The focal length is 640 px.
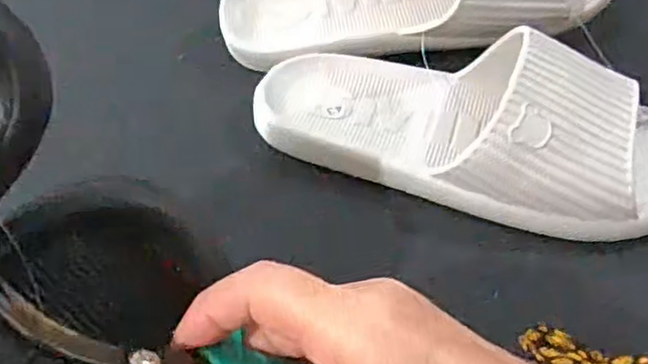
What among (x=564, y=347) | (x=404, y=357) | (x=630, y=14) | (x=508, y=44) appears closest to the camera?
(x=404, y=357)

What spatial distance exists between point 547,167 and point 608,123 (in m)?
0.046

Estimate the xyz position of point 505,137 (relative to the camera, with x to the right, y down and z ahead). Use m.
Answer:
(0.096, -0.023, 0.332)

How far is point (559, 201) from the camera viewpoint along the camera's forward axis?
0.339 meters

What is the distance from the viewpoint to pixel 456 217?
1.215 ft

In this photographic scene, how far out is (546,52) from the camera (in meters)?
0.355

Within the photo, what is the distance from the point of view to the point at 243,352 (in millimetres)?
233

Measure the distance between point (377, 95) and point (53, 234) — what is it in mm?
227

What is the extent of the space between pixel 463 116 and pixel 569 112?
72mm

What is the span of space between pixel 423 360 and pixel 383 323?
0.016 meters

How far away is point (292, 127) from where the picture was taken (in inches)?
15.37

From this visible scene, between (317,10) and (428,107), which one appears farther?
(317,10)

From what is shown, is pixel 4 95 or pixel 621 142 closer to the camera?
pixel 4 95

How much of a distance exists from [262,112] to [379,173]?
8.4cm

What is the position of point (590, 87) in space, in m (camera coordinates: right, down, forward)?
(0.151, -0.053, 0.350)

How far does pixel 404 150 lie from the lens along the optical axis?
0.374m

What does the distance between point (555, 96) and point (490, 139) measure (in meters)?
0.046

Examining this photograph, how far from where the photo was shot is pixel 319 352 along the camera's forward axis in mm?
203

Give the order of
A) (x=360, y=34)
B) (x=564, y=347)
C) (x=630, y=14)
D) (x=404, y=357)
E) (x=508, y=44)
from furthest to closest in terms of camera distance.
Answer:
(x=630, y=14), (x=360, y=34), (x=508, y=44), (x=564, y=347), (x=404, y=357)

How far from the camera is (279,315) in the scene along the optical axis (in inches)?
8.26

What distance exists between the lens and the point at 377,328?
0.655ft

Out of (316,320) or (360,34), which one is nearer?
(316,320)

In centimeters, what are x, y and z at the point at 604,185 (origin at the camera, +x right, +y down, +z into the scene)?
(14.6, 0.2, 32.6)
